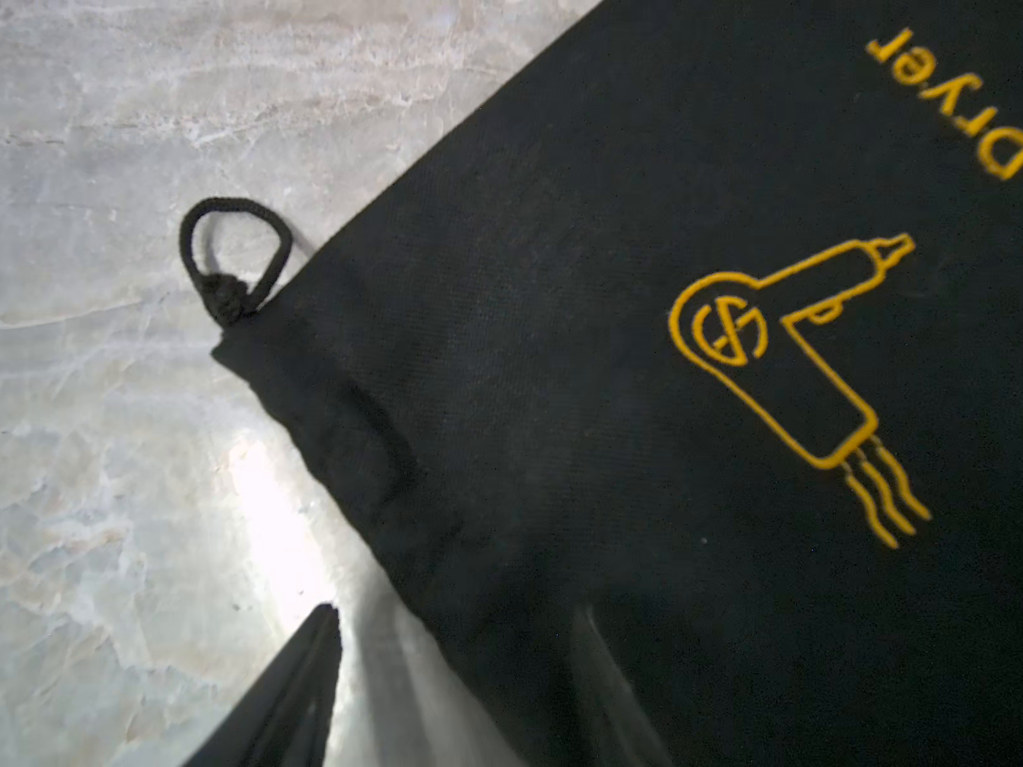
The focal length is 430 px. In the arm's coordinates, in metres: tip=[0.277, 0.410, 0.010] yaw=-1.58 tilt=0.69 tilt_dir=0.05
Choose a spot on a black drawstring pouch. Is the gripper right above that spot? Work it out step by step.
Black drawstring pouch: pixel (677, 376)
Where the gripper would land: (464, 621)
Error right in the picture ~ 0.053 m
Error up in the picture ~ 0.053 m
Picture right, in the arm's axes = (cos(yaw), sin(yaw)) = (cos(-1.58), sin(-1.58)) = (-0.009, -1.000)
Picture up, in the arm's axes = (-sin(yaw), cos(yaw)) = (1.000, -0.009)
Move = error right * picture right + error up * picture up = 0.053 * (-0.009, -1.000) + 0.053 * (1.000, -0.009) = (0.053, -0.053) m
Target = tip + move = (0.277, 0.410) + (0.053, -0.053) = (0.330, 0.357) m
Length of the move = sqrt(0.053**2 + (-0.053)**2) = 0.075 m
Lined up (within 0.02 m)? 0.075 >= 0.02, so no
